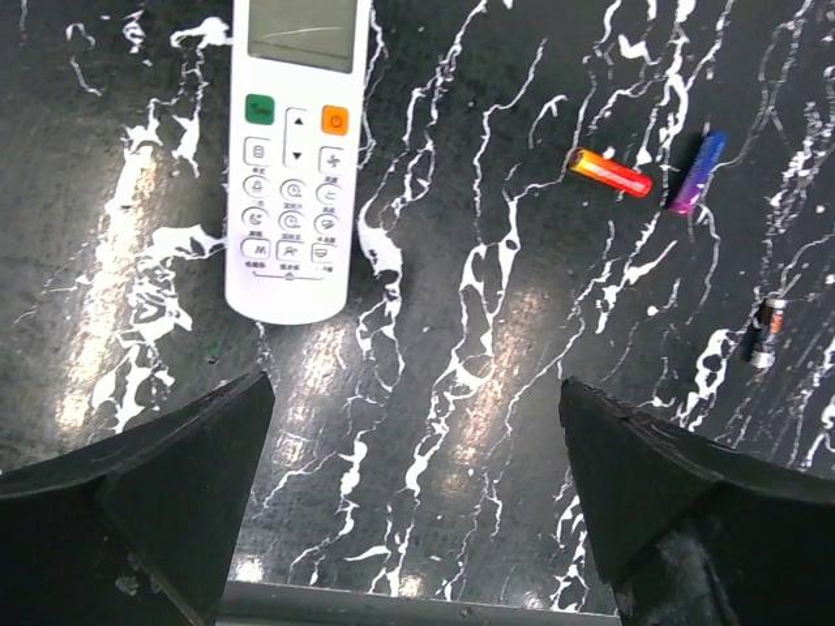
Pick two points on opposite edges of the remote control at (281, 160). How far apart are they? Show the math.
Actual size: about 4.5 cm
Edges: (230, 159), (357, 163)
Apparent size = sqrt((357 - 230)^2 + (163 - 159)^2) = 127 px
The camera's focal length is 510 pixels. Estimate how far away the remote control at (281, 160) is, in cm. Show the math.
Distance = focal length * actual size / apparent size = 510 * 4.5 / 127 = 18.1 cm
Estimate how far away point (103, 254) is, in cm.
19.3
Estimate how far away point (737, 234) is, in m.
0.28
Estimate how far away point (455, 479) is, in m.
0.27
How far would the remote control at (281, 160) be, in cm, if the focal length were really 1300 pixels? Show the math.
Distance = focal length * actual size / apparent size = 1300 * 4.5 / 127 = 46.1 cm
